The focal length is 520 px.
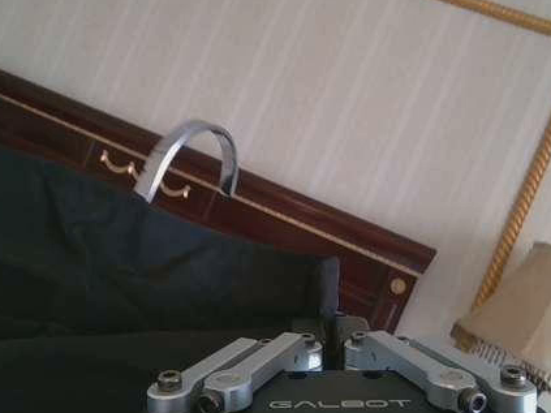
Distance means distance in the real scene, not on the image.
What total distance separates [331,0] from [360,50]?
0.662 feet

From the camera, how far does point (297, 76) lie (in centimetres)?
172.9

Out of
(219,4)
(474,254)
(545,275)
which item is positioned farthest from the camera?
(219,4)

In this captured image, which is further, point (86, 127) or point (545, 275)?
point (86, 127)

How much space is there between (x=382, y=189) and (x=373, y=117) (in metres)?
0.237

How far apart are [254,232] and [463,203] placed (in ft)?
2.188

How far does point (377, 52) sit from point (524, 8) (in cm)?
47.7

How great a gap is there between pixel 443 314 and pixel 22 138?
1.577 metres

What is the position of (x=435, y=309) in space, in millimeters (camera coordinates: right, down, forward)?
(501, 321, 1578)

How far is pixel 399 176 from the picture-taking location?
1.634 meters

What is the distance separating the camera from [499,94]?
1.585 m

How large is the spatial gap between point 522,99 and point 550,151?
18.3 cm

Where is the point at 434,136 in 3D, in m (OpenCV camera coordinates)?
(0.509, -0.225, 1.620)

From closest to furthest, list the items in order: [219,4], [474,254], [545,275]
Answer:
[545,275], [474,254], [219,4]

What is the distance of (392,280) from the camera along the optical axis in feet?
5.076

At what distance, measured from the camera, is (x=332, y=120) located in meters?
1.693

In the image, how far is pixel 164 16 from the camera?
1.848 metres

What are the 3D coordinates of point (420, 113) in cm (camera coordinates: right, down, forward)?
(46.7, -29.8, 163.4)

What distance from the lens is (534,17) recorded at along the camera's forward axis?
1.572 metres

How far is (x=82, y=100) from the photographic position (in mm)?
1890

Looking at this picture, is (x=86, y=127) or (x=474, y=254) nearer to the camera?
(x=474, y=254)

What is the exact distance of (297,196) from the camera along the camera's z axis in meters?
1.636

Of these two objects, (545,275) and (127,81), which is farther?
(127,81)
